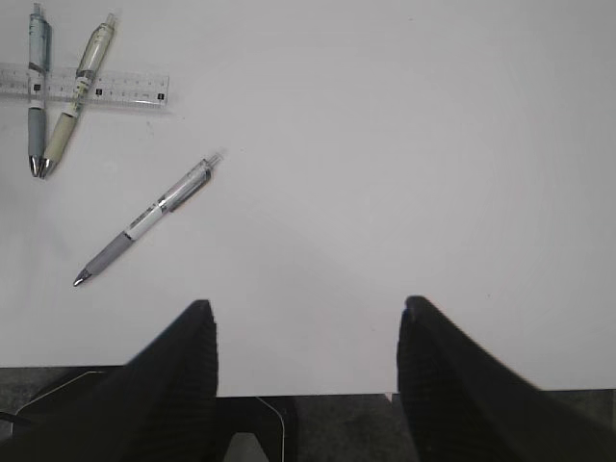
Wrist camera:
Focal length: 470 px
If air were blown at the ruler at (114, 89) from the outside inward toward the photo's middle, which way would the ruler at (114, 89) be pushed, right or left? right
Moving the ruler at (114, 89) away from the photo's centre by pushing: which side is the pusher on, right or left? right
